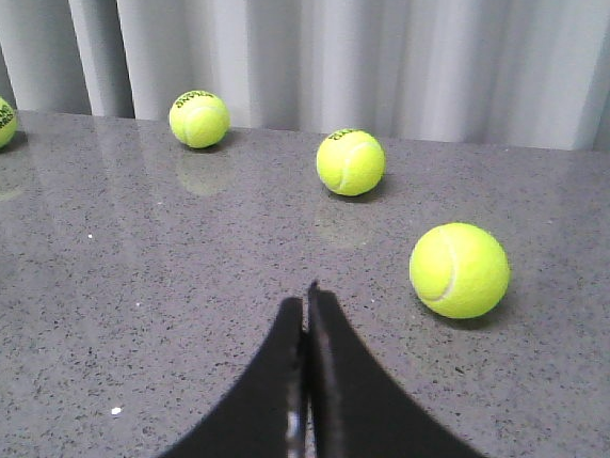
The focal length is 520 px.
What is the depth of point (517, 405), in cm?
31.0
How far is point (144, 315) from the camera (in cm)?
37.7
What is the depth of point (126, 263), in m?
0.431
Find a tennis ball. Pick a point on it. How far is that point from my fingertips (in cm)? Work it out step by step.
Where the fingertips would meet: pixel (310, 332), depth ≈ 11.7 cm
Tennis ball: pixel (460, 271), depth ≈ 34.2 cm
Ahead = object depth - fingertip depth = 34.2 - 11.7 = 22.5 cm
Right of the fingertips ≈ 9.9 cm
Down from the fingertips ≈ 2.1 cm
Distance = √(ahead² + right² + down²) = √(22.5² + 9.9² + 2.1²) = 24.7 cm
